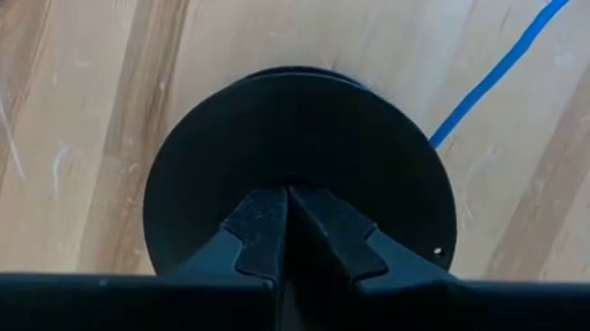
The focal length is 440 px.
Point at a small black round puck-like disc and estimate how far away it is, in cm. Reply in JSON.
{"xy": [294, 127], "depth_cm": 10.5}
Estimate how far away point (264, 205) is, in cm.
8.5
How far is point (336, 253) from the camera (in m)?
0.07
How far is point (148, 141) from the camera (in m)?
0.13
